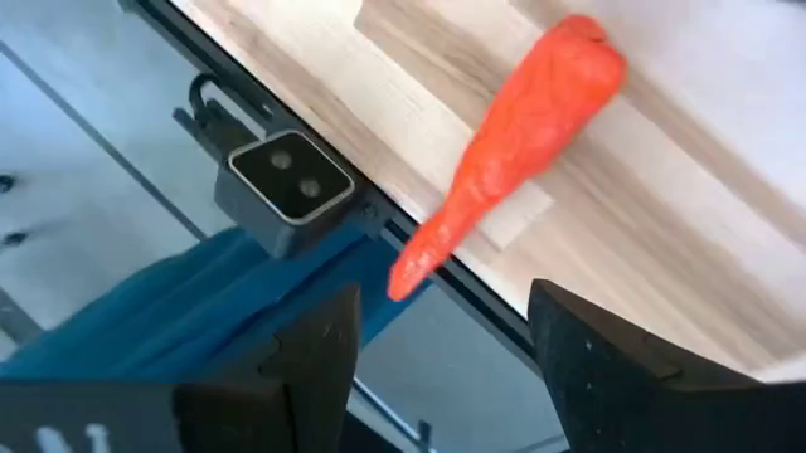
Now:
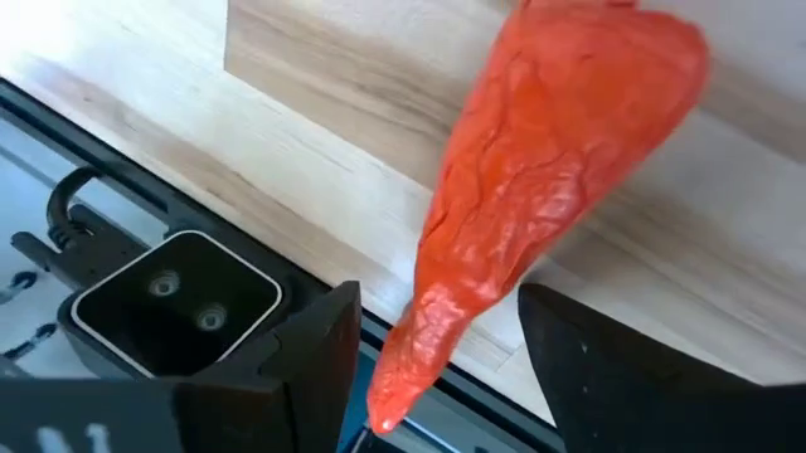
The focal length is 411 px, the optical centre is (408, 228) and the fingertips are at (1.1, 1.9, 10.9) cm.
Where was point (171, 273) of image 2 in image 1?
[286, 154]
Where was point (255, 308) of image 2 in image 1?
[336, 189]
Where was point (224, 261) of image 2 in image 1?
[318, 156]
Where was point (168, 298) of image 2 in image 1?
[283, 171]
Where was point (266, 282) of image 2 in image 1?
[344, 176]
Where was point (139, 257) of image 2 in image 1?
[260, 141]
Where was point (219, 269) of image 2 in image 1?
[314, 161]
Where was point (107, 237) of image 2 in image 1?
[232, 125]
